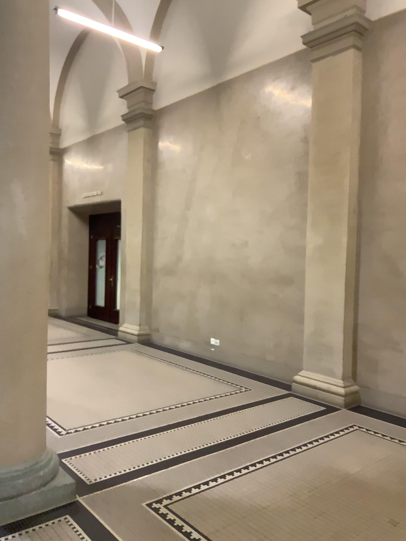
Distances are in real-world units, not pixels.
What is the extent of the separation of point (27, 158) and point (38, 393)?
58.6 inches

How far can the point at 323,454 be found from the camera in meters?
3.70

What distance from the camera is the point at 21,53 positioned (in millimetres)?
2758

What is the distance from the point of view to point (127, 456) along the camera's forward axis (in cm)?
355

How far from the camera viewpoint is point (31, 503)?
9.14 feet

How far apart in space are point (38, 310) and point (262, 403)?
2.94m

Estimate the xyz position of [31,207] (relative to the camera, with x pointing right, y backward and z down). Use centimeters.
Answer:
(-106, -282, -36)

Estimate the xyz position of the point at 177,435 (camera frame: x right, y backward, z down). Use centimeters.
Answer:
(-22, -400, 150)

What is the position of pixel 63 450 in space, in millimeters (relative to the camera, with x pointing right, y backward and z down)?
(-1108, -3631, 1483)

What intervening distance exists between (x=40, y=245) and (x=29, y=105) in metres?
0.86

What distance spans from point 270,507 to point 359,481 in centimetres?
78

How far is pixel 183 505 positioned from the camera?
2.91 meters

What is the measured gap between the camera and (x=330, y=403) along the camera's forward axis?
4.99 metres

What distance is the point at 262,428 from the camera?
4.20 meters

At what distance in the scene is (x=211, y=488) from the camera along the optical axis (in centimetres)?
312

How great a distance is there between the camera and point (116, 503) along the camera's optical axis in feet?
9.55
